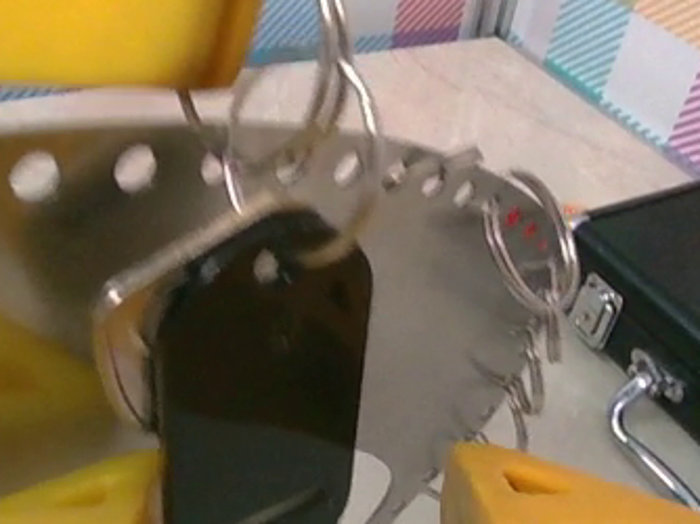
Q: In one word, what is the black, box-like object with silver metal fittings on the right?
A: Case
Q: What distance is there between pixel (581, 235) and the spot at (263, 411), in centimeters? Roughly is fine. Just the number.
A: 43
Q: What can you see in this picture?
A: I see a curved grey piece with holes and metal rings along its edge, a black tag-like item hanging in front of it, yellow-orange parts at the edges of the view, and a black case with silver fittings on a pale surface.
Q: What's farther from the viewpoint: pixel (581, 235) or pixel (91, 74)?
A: pixel (581, 235)
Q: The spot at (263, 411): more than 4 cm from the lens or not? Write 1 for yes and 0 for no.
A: 1
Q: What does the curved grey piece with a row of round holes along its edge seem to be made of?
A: It seems to be made of metal.
